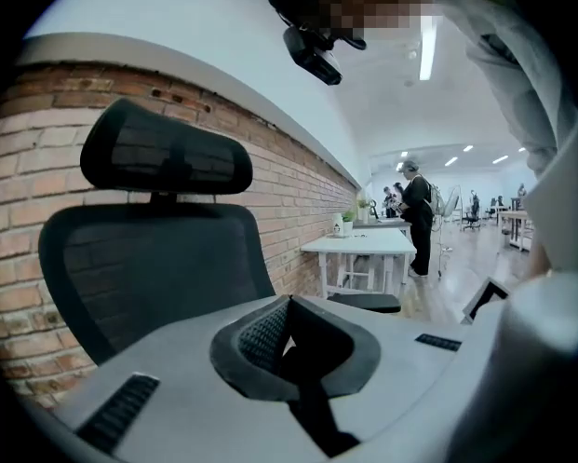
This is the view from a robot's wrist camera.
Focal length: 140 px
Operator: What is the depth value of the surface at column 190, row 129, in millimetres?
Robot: ~244 millimetres
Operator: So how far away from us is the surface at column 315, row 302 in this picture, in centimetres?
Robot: ~9.4 centimetres
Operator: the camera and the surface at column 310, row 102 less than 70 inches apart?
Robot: Yes
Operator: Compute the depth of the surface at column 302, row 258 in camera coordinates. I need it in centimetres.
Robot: ~95.1 centimetres
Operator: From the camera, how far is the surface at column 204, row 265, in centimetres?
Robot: ~33.9 centimetres
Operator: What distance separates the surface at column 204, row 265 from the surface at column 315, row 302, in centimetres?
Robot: ~35.0 centimetres
